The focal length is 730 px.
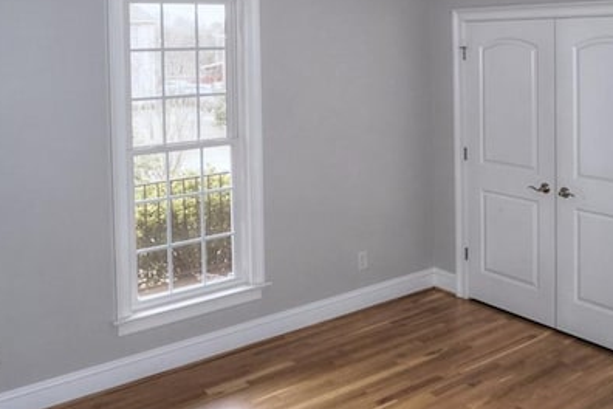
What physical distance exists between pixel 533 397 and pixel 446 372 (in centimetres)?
52

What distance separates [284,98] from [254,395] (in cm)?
182

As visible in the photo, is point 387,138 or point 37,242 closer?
point 37,242

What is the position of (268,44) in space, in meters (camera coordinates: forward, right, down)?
(4.51, -0.24, -1.00)

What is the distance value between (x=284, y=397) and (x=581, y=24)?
2789 mm

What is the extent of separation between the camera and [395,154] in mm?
5274

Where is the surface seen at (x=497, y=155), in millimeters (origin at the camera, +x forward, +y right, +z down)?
(5009, 1328, -338)

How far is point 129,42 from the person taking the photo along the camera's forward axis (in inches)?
159

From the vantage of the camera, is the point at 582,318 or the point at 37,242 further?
the point at 582,318

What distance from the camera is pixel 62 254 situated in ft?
13.0

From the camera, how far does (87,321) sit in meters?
4.09

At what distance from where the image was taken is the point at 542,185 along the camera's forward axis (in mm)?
4720

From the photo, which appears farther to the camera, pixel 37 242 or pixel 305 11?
pixel 305 11

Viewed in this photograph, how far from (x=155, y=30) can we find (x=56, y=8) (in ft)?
1.91

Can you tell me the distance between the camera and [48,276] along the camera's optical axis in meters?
3.93

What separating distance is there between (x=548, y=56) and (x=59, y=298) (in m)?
3.23

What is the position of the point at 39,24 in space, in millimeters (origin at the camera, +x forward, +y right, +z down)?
(3708, -1353, -916)

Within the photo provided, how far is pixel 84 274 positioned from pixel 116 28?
1.34m

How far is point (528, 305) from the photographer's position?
16.2 feet

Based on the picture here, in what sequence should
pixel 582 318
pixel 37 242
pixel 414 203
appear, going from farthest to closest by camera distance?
pixel 414 203 > pixel 582 318 > pixel 37 242

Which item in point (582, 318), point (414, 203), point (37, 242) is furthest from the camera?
point (414, 203)

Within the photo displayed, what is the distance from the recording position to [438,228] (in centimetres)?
555

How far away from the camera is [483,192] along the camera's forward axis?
517 cm
